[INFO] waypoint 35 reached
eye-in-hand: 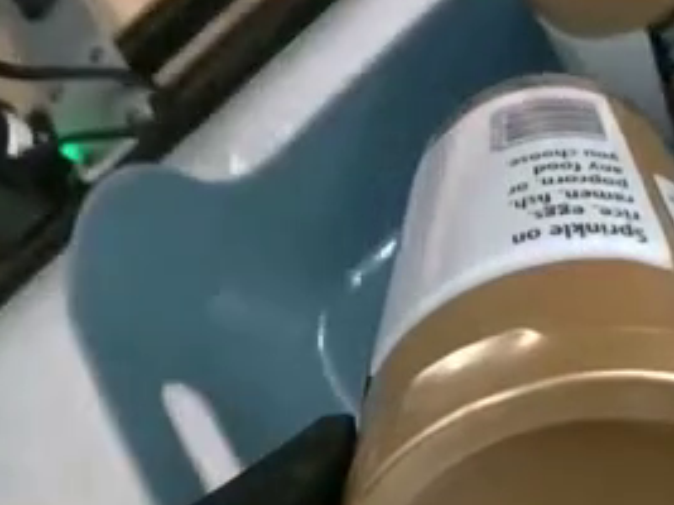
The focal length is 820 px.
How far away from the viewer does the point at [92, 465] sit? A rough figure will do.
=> ~427 millimeters
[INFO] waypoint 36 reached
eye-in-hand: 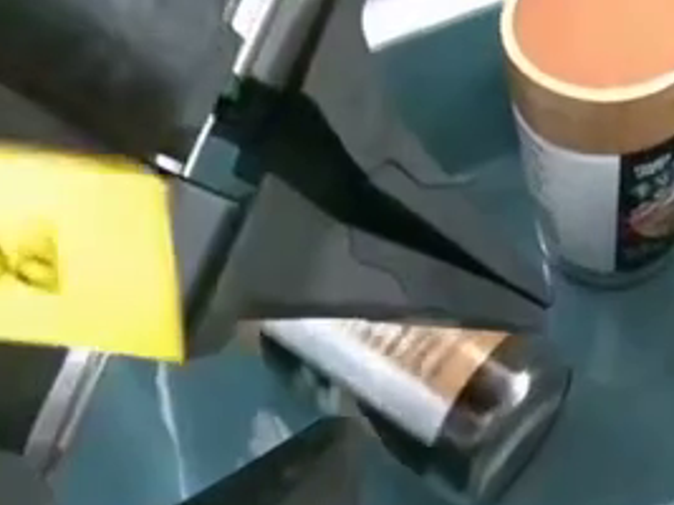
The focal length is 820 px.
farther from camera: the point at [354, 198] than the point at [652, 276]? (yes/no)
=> no
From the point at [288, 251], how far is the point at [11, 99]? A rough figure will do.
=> ~45 millimeters
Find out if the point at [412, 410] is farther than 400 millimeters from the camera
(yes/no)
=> no
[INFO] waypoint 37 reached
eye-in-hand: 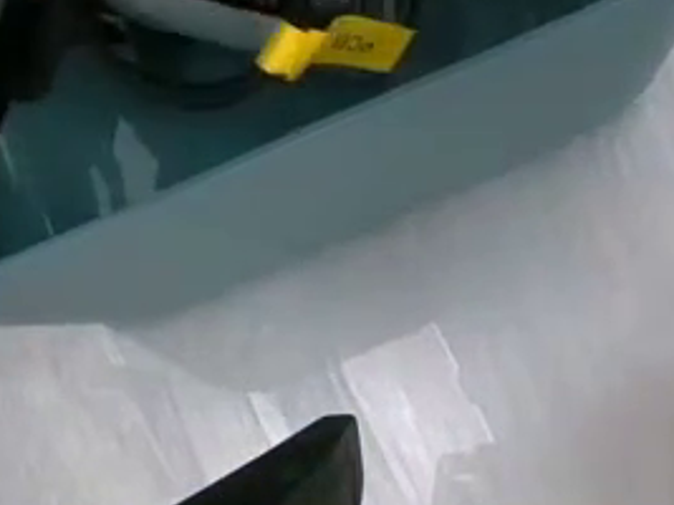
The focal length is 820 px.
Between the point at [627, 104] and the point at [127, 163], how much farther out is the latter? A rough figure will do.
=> ~63 millimeters
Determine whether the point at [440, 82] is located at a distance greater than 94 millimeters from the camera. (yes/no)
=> yes
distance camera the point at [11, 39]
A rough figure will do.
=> ~226 millimeters
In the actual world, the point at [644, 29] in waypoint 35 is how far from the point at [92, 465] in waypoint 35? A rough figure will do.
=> ~331 millimeters
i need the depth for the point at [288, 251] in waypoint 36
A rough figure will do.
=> ~141 millimeters
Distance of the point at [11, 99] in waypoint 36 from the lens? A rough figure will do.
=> ~121 millimeters
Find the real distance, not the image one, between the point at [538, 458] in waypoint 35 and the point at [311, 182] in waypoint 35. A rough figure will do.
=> ~262 millimeters
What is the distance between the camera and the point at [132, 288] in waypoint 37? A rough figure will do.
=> ~242 millimeters
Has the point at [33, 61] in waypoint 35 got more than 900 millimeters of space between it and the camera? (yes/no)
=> no
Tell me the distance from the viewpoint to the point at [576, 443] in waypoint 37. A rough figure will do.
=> ~257 millimeters
